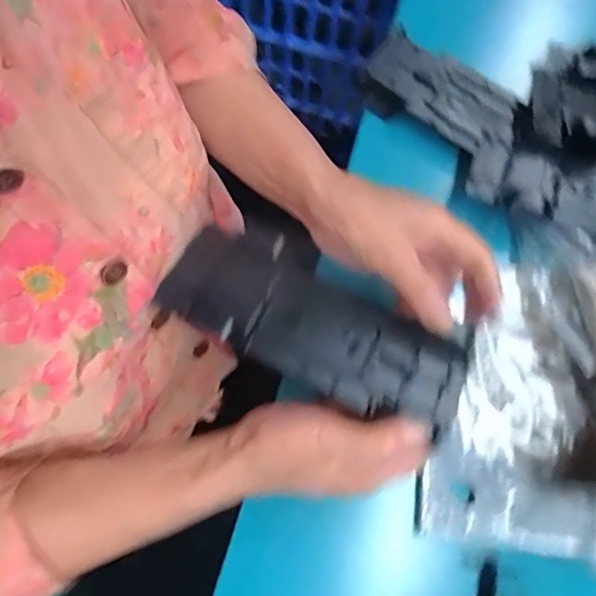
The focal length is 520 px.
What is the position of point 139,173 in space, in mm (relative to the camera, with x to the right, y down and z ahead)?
(-86, -67, 283)

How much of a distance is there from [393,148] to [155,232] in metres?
0.223

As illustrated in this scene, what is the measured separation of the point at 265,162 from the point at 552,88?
0.248 m

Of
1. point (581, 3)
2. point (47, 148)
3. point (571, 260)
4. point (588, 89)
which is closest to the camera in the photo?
point (47, 148)

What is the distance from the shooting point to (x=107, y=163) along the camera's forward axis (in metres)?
0.263

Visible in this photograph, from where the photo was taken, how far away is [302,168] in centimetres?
33.1

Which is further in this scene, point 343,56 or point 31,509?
point 343,56

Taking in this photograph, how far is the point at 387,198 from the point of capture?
31.9 centimetres

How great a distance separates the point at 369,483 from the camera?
0.891 ft

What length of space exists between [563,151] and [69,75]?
0.345 meters

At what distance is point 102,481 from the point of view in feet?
1.002

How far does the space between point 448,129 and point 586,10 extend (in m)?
0.344

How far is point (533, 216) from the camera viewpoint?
1.267 feet

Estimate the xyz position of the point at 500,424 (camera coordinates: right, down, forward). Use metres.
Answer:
(0.141, 0.089, 0.365)

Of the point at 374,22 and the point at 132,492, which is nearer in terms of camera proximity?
the point at 132,492

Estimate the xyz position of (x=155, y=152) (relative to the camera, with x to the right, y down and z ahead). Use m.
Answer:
(-0.079, -0.080, 0.287)

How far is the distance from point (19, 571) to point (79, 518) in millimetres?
39

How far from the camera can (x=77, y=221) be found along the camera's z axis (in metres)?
0.251

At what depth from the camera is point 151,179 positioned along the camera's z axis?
0.953 feet

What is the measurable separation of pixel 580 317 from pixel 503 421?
3.57 inches

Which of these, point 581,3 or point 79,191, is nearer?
point 79,191

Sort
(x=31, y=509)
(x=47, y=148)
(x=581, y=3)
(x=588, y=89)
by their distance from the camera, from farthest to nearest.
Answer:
(x=581, y=3), (x=588, y=89), (x=31, y=509), (x=47, y=148)

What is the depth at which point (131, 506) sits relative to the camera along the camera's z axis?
29.9 centimetres
